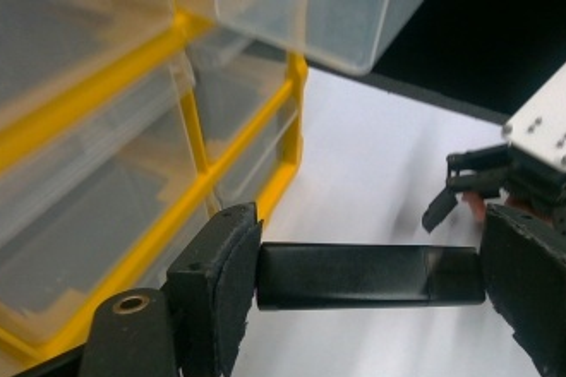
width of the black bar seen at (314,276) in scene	1.4 centimeters
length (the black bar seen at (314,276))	5.3 centimeters
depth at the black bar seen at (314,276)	8.6 centimeters
